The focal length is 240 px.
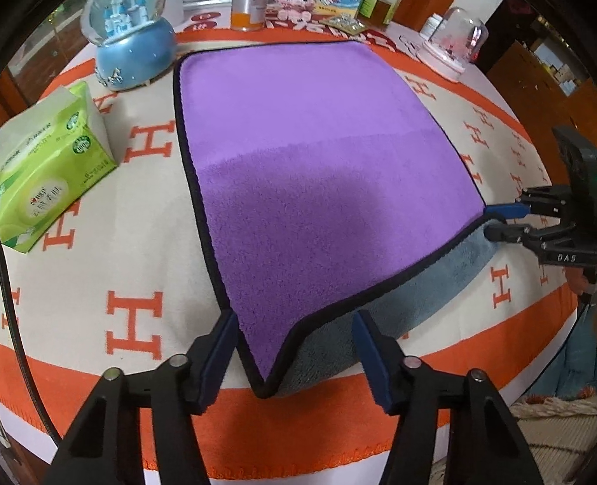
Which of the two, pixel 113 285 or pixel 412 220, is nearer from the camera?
pixel 113 285

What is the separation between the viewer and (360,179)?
0.185m

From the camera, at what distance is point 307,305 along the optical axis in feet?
0.481

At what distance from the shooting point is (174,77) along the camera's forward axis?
17.4 centimetres

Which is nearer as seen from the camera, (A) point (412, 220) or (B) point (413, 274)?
(B) point (413, 274)

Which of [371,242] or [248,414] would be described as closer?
[248,414]

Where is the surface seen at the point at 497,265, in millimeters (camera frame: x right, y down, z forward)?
(228, 22, 202)

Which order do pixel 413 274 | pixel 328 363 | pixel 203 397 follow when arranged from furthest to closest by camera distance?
pixel 413 274
pixel 328 363
pixel 203 397

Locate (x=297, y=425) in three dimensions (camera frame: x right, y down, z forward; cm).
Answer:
(0.0, 12.0, 12.5)

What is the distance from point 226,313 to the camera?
104mm

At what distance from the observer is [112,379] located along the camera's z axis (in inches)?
2.10

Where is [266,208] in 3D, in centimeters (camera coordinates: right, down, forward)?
(-2.2, -2.3, 16.1)

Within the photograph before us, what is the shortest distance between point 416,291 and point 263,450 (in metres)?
0.156

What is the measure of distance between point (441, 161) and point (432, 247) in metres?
0.111

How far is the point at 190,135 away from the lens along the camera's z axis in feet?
0.547

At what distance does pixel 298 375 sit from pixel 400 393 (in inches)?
2.62

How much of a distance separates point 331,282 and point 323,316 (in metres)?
0.031

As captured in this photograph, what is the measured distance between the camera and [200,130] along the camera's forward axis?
0.170 metres

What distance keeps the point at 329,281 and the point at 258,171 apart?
0.305 ft

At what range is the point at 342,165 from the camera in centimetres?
18.6

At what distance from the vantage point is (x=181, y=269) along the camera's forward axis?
0.142 meters

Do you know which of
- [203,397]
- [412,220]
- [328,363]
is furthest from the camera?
[412,220]

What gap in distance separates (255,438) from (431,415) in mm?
126
